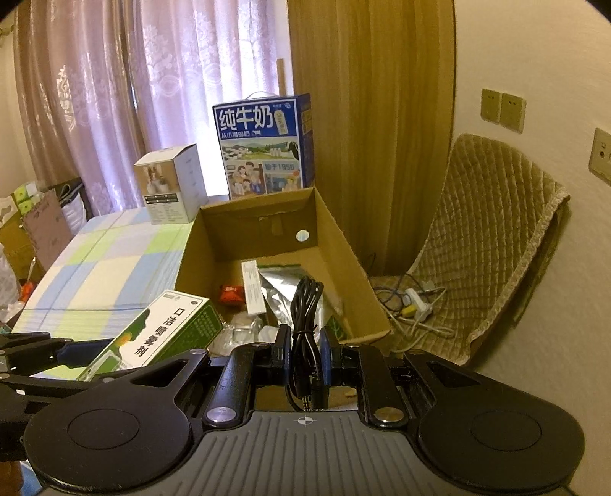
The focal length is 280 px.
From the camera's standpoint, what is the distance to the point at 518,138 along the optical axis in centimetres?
48.4

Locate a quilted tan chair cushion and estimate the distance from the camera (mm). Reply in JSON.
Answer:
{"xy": [493, 244], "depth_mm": 573}

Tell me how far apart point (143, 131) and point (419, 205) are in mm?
1445

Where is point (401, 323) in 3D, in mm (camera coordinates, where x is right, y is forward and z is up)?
(283, 785, -170)

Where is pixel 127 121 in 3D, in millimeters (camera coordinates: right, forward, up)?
(-986, 1233, 803)

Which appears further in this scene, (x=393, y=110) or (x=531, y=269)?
(x=393, y=110)

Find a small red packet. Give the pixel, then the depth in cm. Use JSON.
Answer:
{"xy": [231, 294], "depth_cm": 43.4}

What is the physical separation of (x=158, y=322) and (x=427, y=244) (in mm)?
881

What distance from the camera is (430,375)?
7.2 cm

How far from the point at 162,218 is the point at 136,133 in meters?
1.030

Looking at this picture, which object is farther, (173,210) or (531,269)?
(173,210)

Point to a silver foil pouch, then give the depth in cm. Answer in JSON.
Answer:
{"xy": [283, 290], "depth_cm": 36.4}

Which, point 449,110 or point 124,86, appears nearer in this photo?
point 449,110

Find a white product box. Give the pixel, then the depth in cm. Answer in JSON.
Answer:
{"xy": [172, 191], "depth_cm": 63.4}

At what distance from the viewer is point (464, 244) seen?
695 mm

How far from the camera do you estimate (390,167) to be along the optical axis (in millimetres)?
819

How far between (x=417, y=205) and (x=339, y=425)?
969 mm

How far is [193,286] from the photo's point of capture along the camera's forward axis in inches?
14.47

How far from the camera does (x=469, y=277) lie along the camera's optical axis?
2.206ft

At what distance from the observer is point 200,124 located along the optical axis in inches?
54.06

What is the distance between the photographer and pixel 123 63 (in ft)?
3.363

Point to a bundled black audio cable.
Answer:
[306, 324]

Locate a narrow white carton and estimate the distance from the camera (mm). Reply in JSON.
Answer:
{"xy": [254, 288], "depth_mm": 426}
